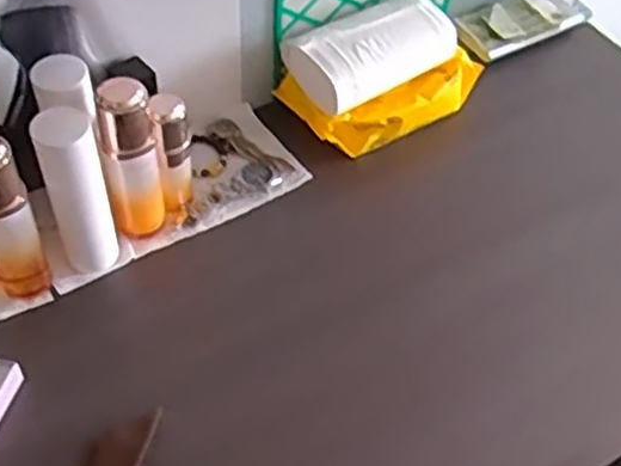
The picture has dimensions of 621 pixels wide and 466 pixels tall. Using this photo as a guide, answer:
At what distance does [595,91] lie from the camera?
95.6 cm

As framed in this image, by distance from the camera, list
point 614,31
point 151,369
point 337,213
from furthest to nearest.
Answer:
point 614,31 > point 337,213 > point 151,369

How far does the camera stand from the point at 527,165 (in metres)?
0.860

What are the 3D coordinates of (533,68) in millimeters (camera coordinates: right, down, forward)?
(257, -189, 963)

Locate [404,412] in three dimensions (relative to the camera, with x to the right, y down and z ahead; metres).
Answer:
(0.077, 0.147, 0.676)

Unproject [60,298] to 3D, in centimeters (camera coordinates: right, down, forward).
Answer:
(-22.5, 5.9, 74.6)

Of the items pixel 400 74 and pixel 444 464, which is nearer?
pixel 444 464

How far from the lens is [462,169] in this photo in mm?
852

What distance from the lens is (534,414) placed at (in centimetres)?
68.1

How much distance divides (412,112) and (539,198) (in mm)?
156

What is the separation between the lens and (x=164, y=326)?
0.718 meters

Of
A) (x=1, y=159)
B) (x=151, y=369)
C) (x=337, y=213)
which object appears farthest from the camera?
(x=337, y=213)

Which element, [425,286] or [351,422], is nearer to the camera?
[351,422]

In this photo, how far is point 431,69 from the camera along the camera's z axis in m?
0.870

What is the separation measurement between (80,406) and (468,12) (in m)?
0.635

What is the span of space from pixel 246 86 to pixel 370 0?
0.161m

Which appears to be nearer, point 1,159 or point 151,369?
point 1,159

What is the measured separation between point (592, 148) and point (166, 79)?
0.456 meters

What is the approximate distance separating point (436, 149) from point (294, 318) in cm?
26.7

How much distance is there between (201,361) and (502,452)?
0.258 meters

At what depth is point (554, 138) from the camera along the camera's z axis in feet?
2.924

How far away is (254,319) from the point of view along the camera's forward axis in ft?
2.362

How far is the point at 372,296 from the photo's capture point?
0.738 m
